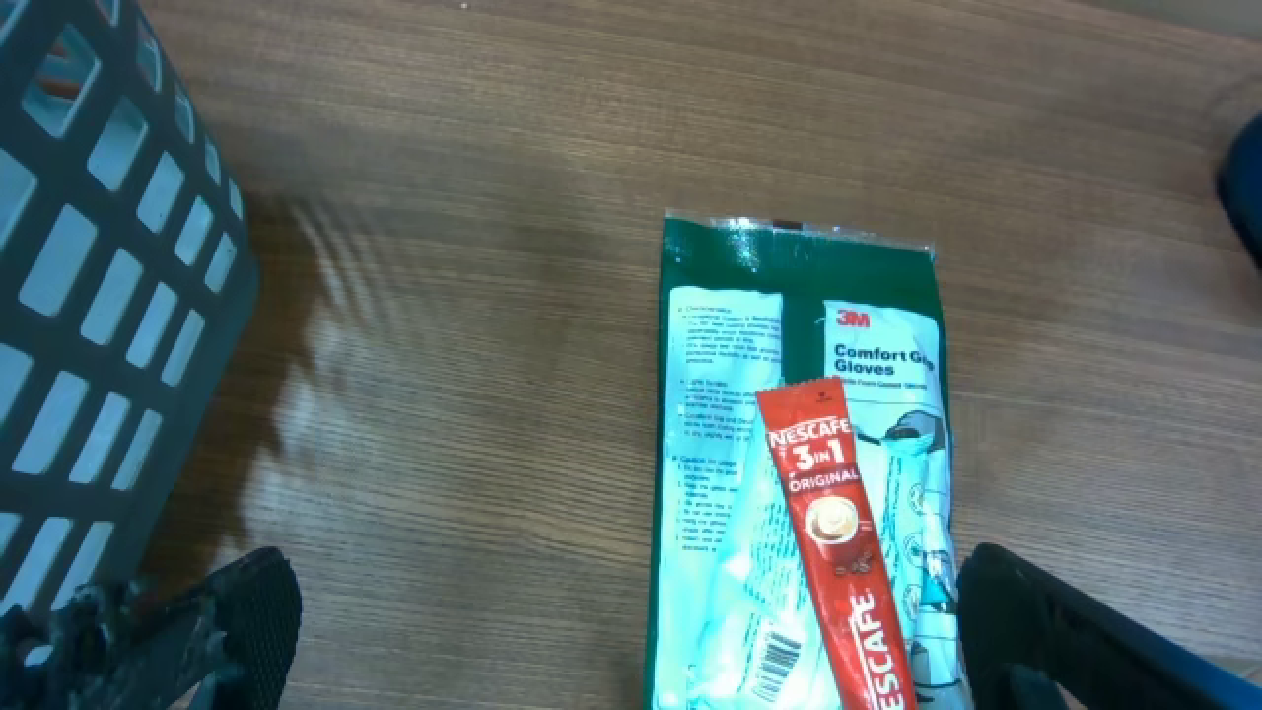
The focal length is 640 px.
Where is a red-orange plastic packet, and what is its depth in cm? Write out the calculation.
Position in the image: (803, 407)
Edge pixels: (803, 557), (878, 539)
Apparent size = sqrt((878 - 803)**2 + (557 - 539)**2) = 77 px
True size ~ 2.7 cm
Distance from the camera = focal length * true size / apparent size = 640 * 2.7 / 77 = 22.4 cm
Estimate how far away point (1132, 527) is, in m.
0.292
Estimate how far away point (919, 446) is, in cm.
27.4
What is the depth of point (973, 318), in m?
0.319
